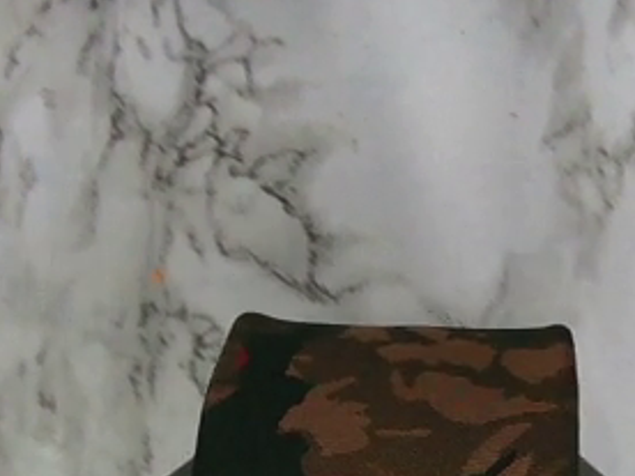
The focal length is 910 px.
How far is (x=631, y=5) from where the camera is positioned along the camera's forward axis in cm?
18.3

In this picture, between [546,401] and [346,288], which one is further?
[346,288]

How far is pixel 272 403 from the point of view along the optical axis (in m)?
0.113

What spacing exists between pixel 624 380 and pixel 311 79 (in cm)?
8.3

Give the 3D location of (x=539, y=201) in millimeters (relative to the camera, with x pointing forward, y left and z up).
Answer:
(168, -42, 7)

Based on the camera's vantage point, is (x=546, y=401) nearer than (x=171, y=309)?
Yes

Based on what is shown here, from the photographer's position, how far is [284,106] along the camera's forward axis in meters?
0.179

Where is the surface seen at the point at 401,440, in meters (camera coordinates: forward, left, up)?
(0.106, -0.010, -0.024)

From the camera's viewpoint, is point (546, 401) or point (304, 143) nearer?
point (546, 401)

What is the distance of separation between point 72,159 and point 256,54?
0.132ft

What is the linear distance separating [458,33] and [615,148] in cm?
3.9

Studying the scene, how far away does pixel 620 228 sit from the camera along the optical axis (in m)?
0.165

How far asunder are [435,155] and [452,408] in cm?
7.4

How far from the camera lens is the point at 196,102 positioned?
0.180m

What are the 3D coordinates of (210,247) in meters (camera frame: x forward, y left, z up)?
(0.169, 0.019, -0.002)

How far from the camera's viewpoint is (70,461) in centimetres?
15.6

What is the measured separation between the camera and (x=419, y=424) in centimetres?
10.7

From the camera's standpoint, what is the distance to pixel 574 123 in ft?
0.570

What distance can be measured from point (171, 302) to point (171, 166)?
2.7cm

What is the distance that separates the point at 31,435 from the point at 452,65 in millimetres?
104

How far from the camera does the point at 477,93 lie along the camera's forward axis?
0.583 ft
